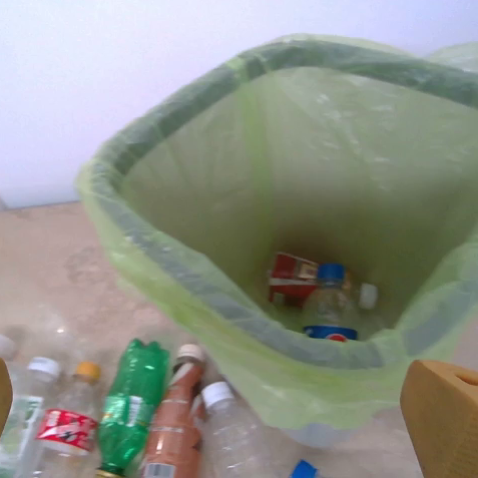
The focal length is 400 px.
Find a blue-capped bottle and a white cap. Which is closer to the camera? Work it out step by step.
Blue-capped bottle: pixel (331, 318), depth ≈ 40.6 cm
White cap: pixel (369, 293), depth ≈ 46.7 cm
Comparison: 40.6 < 46.7
Closer to the camera: blue-capped bottle
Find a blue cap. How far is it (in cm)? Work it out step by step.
Position in the image: (329, 272)
Endpoints: (318, 272), (344, 272)
Apparent size = 344 − 318 = 26 px
True size ≈ 2.8 cm
Distance = focal length × true size ÷ apparent size = 400 × 2.8 ÷ 26 = 43.1 cm
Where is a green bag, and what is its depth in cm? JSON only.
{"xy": [371, 157], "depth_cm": 36.0}
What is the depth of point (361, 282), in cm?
48.0
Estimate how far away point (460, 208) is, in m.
0.316
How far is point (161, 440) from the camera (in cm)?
38.8
